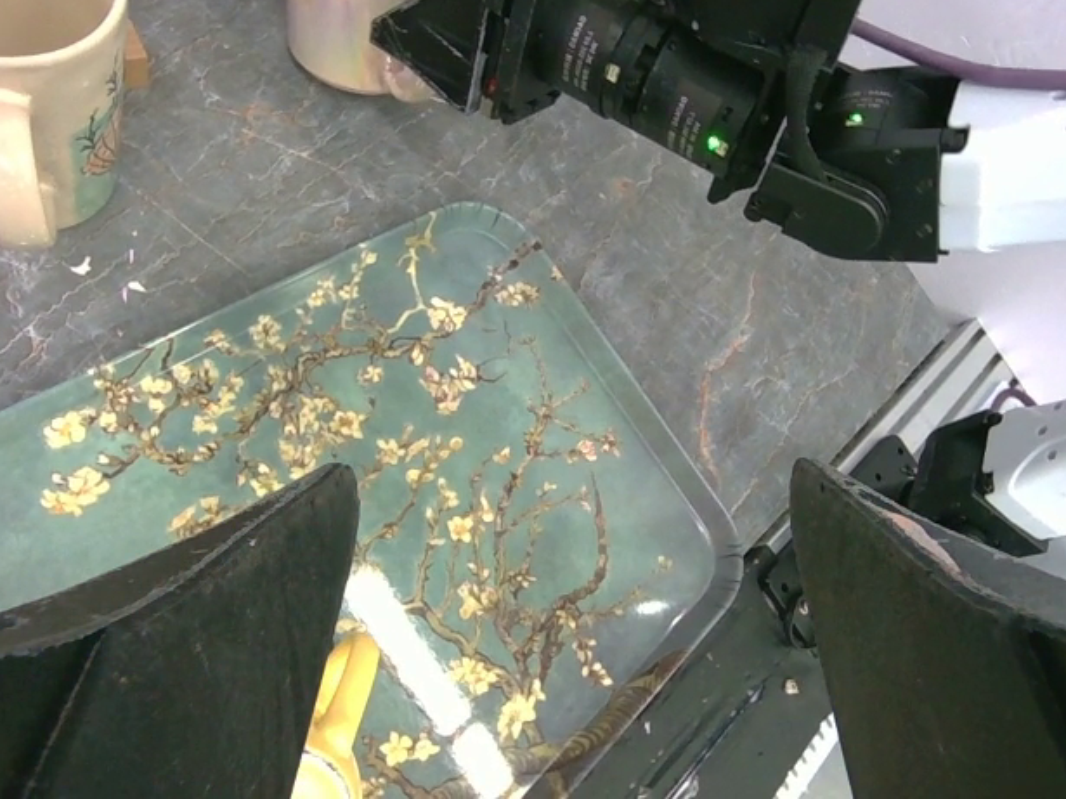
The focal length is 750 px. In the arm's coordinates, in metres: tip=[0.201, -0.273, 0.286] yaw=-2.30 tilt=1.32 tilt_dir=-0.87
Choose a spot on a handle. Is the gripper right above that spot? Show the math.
Handle: at (4, 162)
Going straight down, the gripper lands at: (322, 612)
Error right in the image ≈ -0.146 m
Error up in the image ≈ 0.133 m
Image right, in the arm's axes = (cos(yaw), sin(yaw)) = (cos(-2.30), sin(-2.30)) = (-0.666, -0.746)
Image up, in the arm's axes = (-sin(yaw), cos(yaw)) = (0.746, -0.666)
Move = error right × image right + error up × image up = -0.146 × (-0.666, -0.746) + 0.133 × (0.746, -0.666) = (0.196, 0.020) m
Goal = tip + move = (0.201, -0.273) + (0.196, 0.020) = (0.397, -0.253) m
Distance to move = √(0.196² + 0.020²) = 0.197 m
Lined up (within 0.02 m)? 0.197 ≥ 0.02, so no
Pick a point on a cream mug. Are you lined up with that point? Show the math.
Cream mug: at (40, 71)
Going straight down, the gripper lands at: (322, 612)
Error right in the image ≈ -0.141 m
Error up in the image ≈ 0.167 m
Image right, in the arm's axes = (cos(yaw), sin(yaw)) = (cos(-2.30), sin(-2.30)) = (-0.666, -0.746)
Image up, in the arm's axes = (-sin(yaw), cos(yaw)) = (0.746, -0.666)
Move = error right × image right + error up × image up = -0.141 × (-0.666, -0.746) + 0.167 × (0.746, -0.666) = (0.218, -0.006) m
Goal = tip + move = (0.201, -0.273) + (0.218, -0.006) = (0.419, -0.279) m
Distance to move = √(0.218² + (-0.006)²) = 0.218 m
Lined up (within 0.02 m)? 0.218 ≥ 0.02, so no
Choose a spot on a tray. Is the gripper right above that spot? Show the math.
Tray: at (418, 364)
Going straight down, the gripper lands at: (322, 612)
Error right in the image ≈ 0.036 m
Error up in the image ≈ 0.140 m
Image right, in the arm's axes = (cos(yaw), sin(yaw)) = (cos(-2.30), sin(-2.30)) = (-0.666, -0.746)
Image up, in the arm's axes = (-sin(yaw), cos(yaw)) = (0.746, -0.666)
Move = error right × image right + error up × image up = 0.036 × (-0.666, -0.746) + 0.140 × (0.746, -0.666) = (0.080, -0.120) m
Goal = tip + move = (0.201, -0.273) + (0.080, -0.120) = (0.281, -0.393) m
Distance to move = √(0.080² + (-0.120)²) = 0.144 m
Lined up (within 0.02 m)? 0.144 ≥ 0.02, so no
